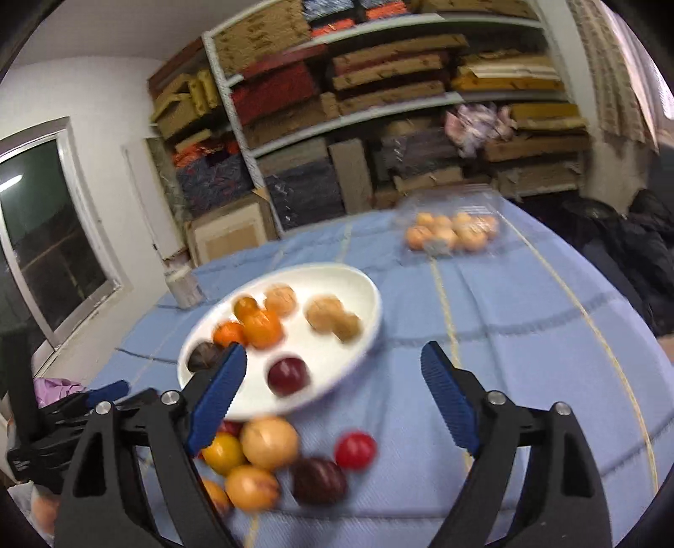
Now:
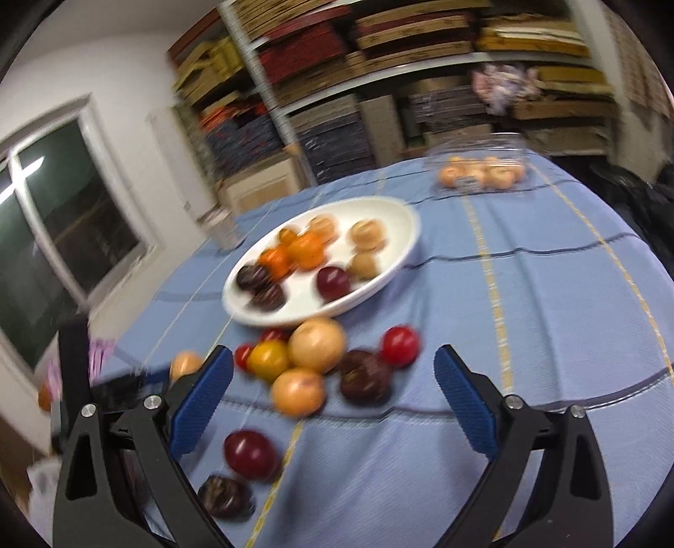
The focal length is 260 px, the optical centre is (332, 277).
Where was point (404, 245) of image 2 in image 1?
[364, 328]
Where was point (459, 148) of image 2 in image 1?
[428, 203]
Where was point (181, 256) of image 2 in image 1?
[148, 297]
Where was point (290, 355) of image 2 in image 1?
[242, 451]
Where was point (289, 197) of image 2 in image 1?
[252, 251]
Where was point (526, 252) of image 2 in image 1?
[497, 329]
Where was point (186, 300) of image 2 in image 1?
[146, 360]
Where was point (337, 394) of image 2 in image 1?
[292, 495]
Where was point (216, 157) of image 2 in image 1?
[186, 196]
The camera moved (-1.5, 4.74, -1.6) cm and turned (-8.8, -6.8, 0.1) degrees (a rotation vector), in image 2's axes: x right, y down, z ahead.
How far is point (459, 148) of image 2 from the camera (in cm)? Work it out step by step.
In image 1: (428, 203)
Lens distortion: too large to triangulate
Depth: about 34.9 cm
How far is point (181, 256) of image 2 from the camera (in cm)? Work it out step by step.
In image 1: (148, 297)
Lens distortion: too large to triangulate
Depth: about 138.0 cm
